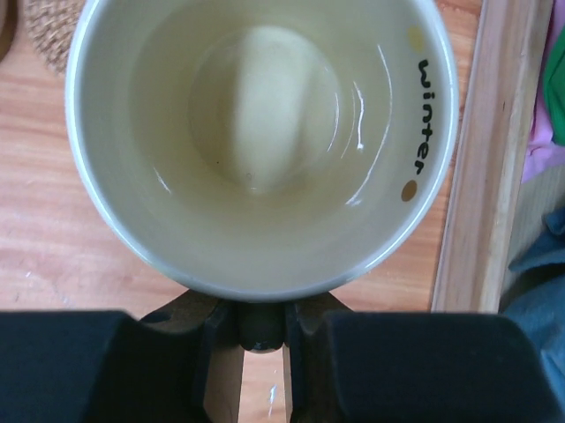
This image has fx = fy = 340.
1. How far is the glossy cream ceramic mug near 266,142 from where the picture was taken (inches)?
It's roughly 5.9 in from the lens.
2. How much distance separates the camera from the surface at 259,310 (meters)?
Somewhere near 0.097 m.
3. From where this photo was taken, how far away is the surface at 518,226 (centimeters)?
Approximately 29.2 cm.
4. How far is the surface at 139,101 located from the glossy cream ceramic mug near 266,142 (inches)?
~2.6 in
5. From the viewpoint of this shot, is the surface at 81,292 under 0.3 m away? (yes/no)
yes
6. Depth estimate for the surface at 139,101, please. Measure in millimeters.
Approximately 93 mm.
